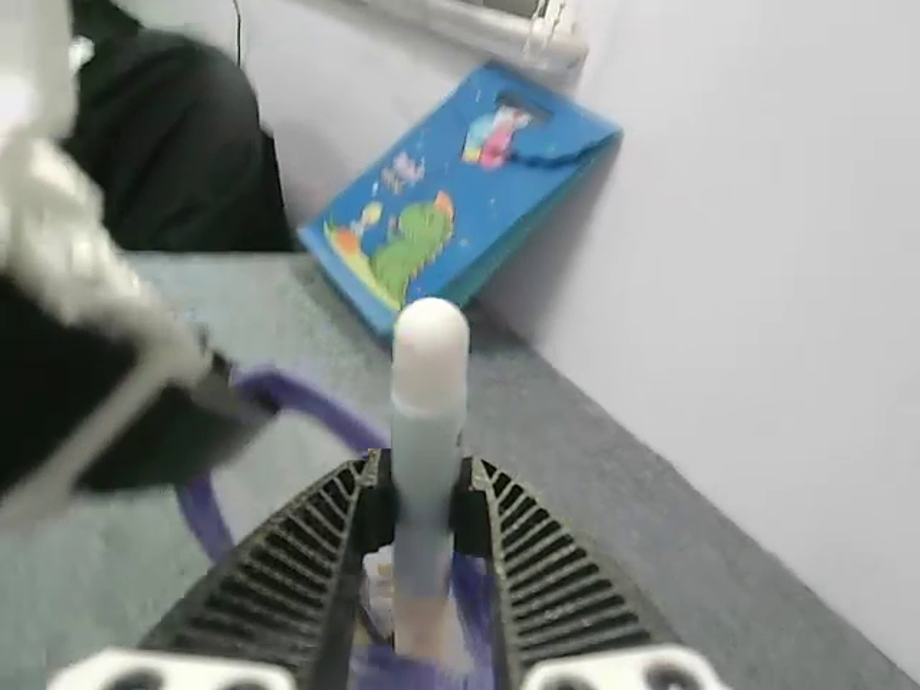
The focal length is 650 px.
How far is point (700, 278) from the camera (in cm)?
49.3
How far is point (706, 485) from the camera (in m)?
0.508
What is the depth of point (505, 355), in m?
0.575
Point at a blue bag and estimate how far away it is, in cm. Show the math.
Pixel: (460, 200)
Opposite edges: (347, 298), (566, 99)
Size in the image = √((566 − 347)² + (298 − 99)²) = 296 px
Real size ≈ 25.1 cm
Depth = focal length × real size / size in the image = 650 × 25.1 / 296 = 55.1 cm
